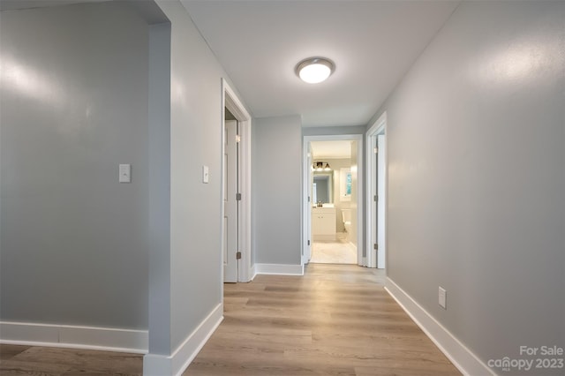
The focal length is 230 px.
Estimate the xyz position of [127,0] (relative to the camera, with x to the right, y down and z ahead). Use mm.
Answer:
(-731, -885, 1079)

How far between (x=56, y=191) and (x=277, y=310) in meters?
1.91

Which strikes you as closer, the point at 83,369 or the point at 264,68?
the point at 83,369

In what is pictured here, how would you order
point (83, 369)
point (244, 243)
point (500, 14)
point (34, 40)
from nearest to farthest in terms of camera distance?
1. point (500, 14)
2. point (83, 369)
3. point (34, 40)
4. point (244, 243)

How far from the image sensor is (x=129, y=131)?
1.50 m

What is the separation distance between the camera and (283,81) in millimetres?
2264

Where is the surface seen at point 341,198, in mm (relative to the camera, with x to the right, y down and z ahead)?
(1725, 298, 6723)

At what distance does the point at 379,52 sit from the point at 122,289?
2528 mm

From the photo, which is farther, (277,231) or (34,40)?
(277,231)

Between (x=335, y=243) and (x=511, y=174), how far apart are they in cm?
470

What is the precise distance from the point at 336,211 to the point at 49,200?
20.3ft

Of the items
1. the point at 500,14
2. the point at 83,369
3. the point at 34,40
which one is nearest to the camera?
the point at 500,14

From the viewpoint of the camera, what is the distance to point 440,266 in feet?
5.10

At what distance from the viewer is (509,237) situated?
3.34ft

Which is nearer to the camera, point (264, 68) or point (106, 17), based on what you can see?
point (106, 17)

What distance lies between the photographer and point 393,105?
244 centimetres

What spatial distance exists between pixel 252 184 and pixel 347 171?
4287 millimetres

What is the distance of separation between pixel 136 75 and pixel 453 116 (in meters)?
2.05

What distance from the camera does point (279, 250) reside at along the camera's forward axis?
3.16m

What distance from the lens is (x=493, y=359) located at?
1109 millimetres

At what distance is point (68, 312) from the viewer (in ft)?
5.06

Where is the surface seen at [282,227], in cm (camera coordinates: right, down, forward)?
(-1, 54, 315)

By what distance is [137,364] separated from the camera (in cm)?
136
